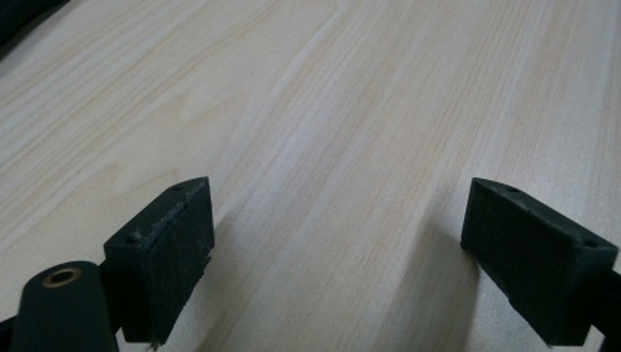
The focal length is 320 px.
Q: Can you measure the point at (555, 194) to the point at (90, 81)? Report lengths in cm. Round it.
A: 19 cm
Q: Could you check if the point at (481, 68) is closer to the camera than 30 cm?
A: yes
Q: How far apart are the point at (208, 153) and the point at (34, 207) in real space, point to point? Report lengths in cm. Round it.
A: 6 cm
Q: I'm wondering how far the point at (412, 280) is from the point at (273, 198). Report lengths in cm. Round it.
A: 5 cm
Q: How far does the point at (208, 153) lie from the point of view of this shot? Report lengths in cm. Round it.
A: 12 cm
Q: Camera-to-point at (34, 207) range? Report lengths in cm. Round it.
A: 11 cm
